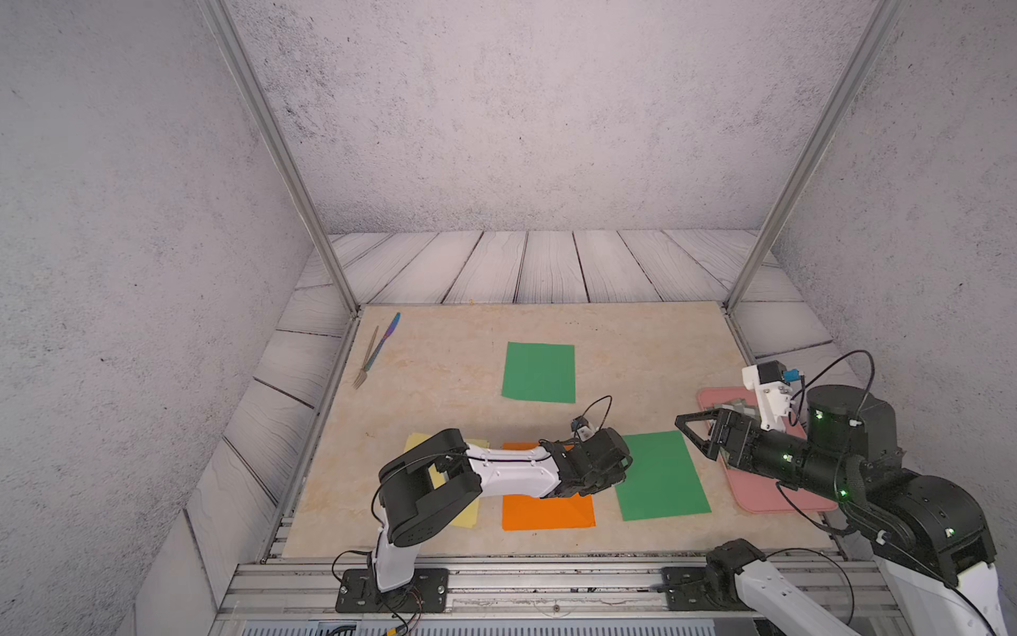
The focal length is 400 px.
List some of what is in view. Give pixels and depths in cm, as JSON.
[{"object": "black cable right base", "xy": [852, 617], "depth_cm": 71.7}, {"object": "blue purple pen", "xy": [395, 320], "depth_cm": 121.0}]
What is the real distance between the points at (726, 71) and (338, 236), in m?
0.986
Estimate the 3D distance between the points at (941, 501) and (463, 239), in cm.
100.5
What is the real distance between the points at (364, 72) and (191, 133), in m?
0.331
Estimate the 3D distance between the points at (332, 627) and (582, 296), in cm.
99.5
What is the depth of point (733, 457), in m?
0.489
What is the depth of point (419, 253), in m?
1.135
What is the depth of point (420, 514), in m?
0.463
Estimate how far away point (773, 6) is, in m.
0.726
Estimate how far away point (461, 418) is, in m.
0.991
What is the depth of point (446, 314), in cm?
122.8
